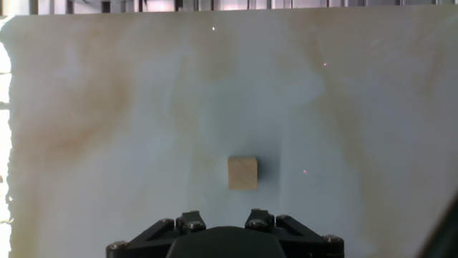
Would you mind estimating how wide the small block at (242, 165) is (centimetres)? -> 2.9 cm
